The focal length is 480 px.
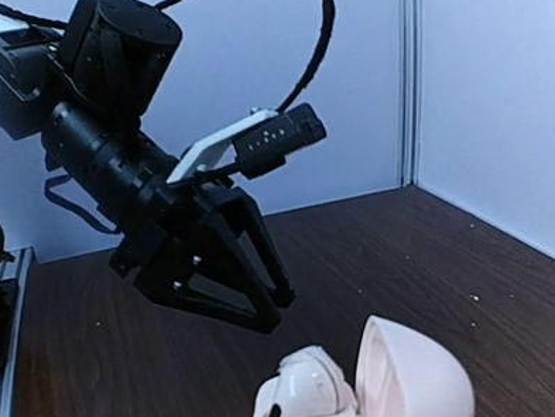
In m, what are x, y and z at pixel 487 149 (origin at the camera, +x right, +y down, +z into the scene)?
(0.344, -0.100, 0.731)

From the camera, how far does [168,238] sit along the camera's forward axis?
0.269 metres

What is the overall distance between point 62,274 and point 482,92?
2.321 ft

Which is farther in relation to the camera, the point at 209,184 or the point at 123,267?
the point at 209,184

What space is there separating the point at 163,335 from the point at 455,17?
676 millimetres

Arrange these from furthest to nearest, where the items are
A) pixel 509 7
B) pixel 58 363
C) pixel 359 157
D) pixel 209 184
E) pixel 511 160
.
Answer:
pixel 359 157 → pixel 511 160 → pixel 509 7 → pixel 58 363 → pixel 209 184

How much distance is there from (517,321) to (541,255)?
18.7cm

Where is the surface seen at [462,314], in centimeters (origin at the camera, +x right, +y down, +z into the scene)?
(21.0, 12.0, 50.8)

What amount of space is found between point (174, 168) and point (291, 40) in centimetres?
55.1

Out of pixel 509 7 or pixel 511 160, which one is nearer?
pixel 509 7

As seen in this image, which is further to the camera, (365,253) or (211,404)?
(365,253)

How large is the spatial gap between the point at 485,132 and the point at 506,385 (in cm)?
46.5

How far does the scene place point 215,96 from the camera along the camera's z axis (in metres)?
0.760

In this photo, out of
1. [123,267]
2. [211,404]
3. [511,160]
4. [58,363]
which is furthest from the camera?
[511,160]

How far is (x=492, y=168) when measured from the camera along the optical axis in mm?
729

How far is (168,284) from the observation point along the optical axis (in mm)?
276

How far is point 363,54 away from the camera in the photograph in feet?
2.754

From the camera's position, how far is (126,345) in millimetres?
490

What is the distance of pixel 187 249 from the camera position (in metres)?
0.270

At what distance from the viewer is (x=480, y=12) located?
26.82 inches

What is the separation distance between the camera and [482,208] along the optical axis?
2.525 ft

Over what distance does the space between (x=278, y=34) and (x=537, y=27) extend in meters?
0.411

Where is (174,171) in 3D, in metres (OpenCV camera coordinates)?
(-0.062, -0.022, 0.283)
